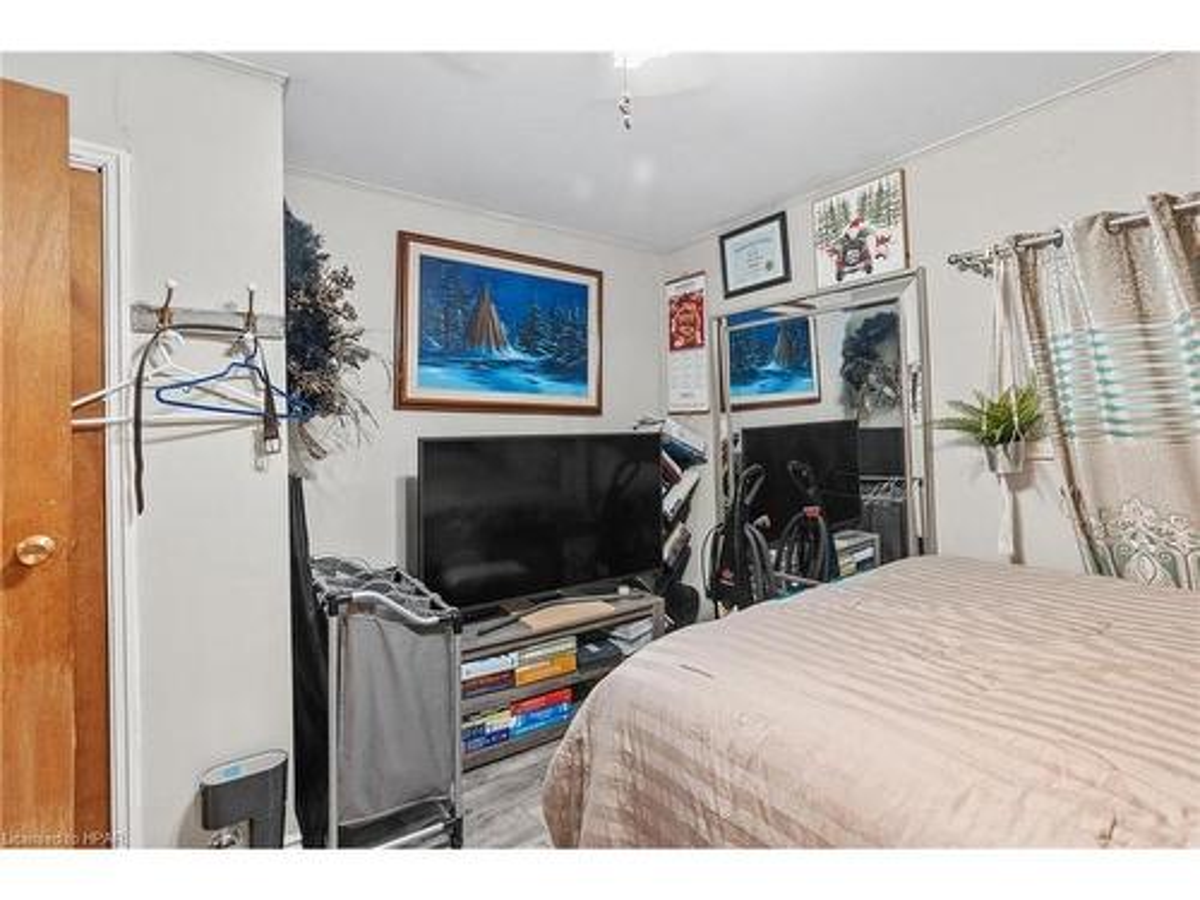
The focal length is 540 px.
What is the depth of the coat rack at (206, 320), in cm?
136.6
